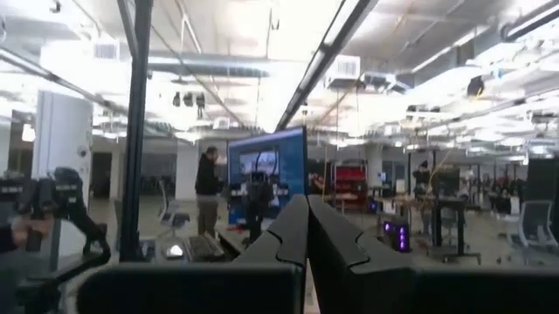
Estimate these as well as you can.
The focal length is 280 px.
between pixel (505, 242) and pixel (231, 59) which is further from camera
Pixel (505, 242)

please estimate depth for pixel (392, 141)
~16.7 feet

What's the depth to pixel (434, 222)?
~16.4 feet

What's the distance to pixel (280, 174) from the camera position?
~4.2 feet

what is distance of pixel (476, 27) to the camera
~10.7 feet

